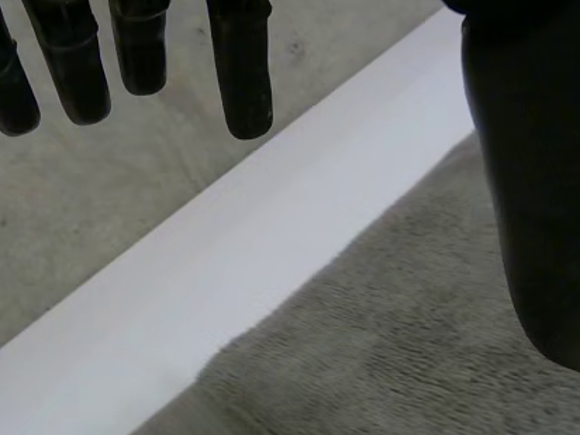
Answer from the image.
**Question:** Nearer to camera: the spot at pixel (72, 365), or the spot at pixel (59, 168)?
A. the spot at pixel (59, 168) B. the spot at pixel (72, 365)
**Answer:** B. the spot at pixel (72, 365)

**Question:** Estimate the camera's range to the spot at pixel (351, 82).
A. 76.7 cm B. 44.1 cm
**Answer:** A. 76.7 cm

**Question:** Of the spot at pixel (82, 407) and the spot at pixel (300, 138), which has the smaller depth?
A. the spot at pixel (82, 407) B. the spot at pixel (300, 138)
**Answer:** A. the spot at pixel (82, 407)

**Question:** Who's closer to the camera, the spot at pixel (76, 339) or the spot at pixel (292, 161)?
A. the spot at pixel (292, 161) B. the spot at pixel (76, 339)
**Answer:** B. the spot at pixel (76, 339)

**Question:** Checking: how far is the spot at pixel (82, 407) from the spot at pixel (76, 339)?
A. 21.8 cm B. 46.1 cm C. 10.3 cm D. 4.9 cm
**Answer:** C. 10.3 cm

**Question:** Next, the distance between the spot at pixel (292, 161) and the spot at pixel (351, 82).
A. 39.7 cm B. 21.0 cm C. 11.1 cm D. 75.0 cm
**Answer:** B. 21.0 cm

